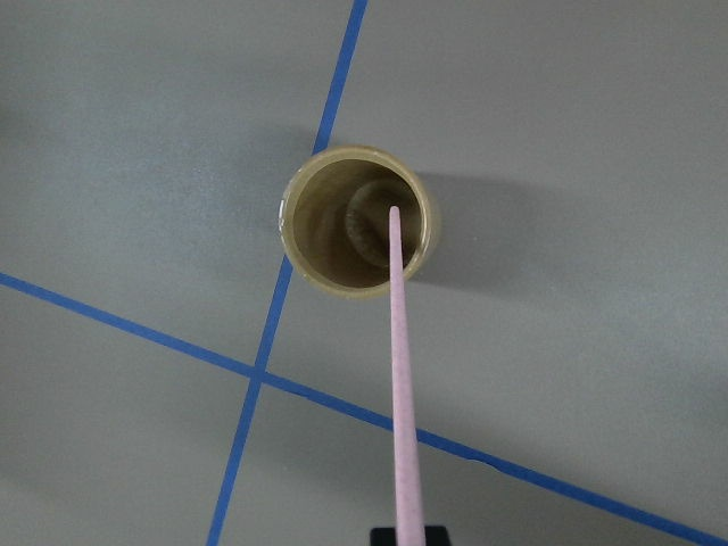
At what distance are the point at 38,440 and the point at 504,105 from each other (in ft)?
1.61

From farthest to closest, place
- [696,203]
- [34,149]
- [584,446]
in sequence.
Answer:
[34,149] → [584,446] → [696,203]

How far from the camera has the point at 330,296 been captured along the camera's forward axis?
0.41 m

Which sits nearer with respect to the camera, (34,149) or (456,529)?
(456,529)

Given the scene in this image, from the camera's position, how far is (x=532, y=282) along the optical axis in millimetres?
380

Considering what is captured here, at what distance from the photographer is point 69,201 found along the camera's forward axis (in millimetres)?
447

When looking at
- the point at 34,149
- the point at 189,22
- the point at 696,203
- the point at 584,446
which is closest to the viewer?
the point at 696,203

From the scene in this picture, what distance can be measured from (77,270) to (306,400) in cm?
22.8

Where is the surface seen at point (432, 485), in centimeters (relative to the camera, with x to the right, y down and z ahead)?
(5.2, 16.6, 40.8)

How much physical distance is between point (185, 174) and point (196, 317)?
11.7 centimetres

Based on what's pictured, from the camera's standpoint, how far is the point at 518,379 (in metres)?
0.39

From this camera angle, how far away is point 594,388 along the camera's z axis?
378mm

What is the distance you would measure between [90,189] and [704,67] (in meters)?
0.47

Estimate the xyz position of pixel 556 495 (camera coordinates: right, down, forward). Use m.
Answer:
(0.142, 0.166, 0.390)

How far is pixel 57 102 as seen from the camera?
1.447 ft

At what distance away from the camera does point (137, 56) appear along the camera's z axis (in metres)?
0.42

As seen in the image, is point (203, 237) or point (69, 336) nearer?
point (203, 237)

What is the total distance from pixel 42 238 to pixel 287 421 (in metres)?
0.27

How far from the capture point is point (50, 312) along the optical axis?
0.46 metres

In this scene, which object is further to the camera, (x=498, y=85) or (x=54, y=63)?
(x=54, y=63)

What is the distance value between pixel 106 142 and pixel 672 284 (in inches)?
17.64

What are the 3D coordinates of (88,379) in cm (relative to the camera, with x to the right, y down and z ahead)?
(-24.2, 9.4, 45.9)

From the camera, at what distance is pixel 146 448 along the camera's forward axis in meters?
0.45
